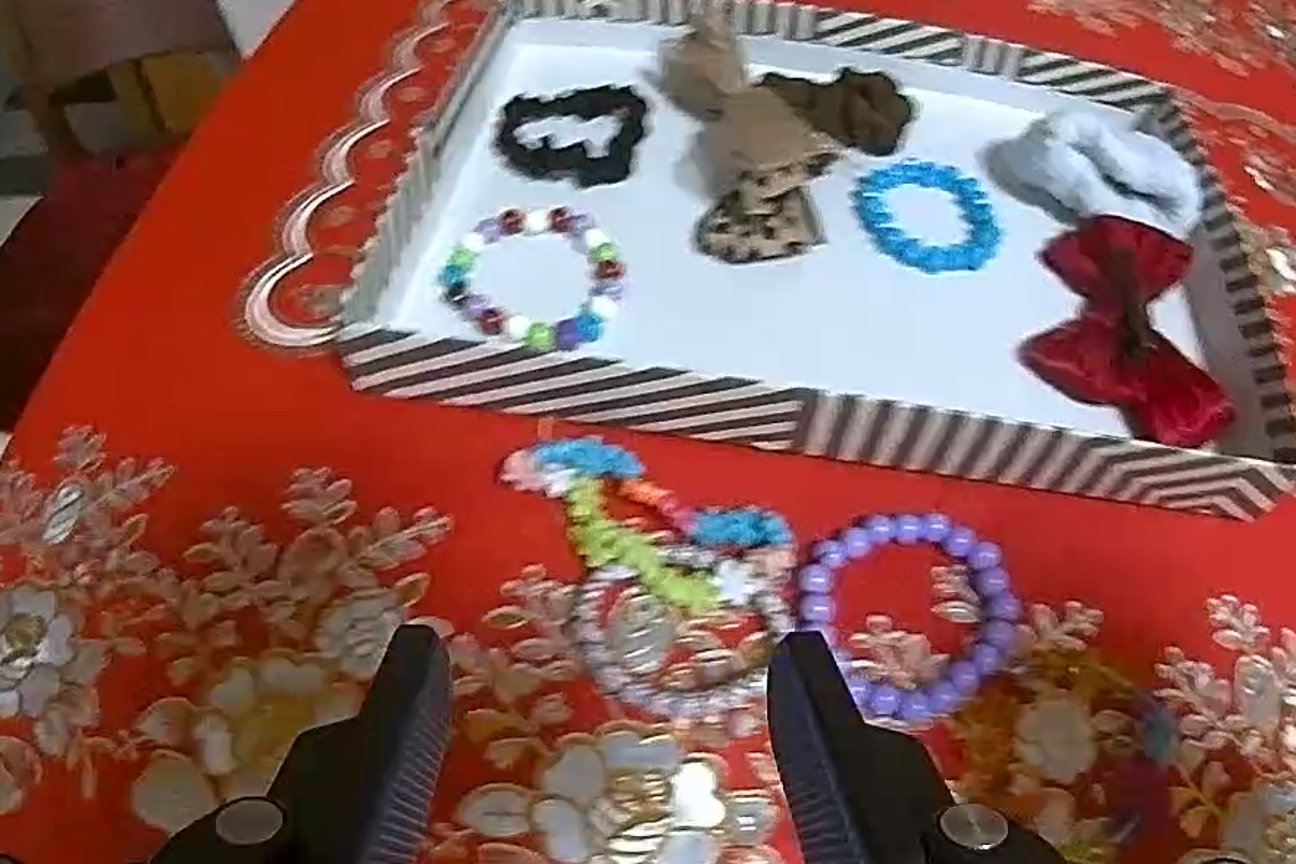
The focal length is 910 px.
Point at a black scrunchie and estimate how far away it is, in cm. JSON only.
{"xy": [567, 138], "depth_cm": 37.9}
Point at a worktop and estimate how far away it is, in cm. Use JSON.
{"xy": [146, 301], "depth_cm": 33.8}
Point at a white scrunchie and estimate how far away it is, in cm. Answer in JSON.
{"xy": [1092, 157], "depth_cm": 32.6}
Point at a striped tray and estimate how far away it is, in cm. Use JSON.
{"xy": [763, 420], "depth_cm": 27.3}
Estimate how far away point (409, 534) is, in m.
0.276
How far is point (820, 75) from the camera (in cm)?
40.2
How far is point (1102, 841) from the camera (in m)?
0.214
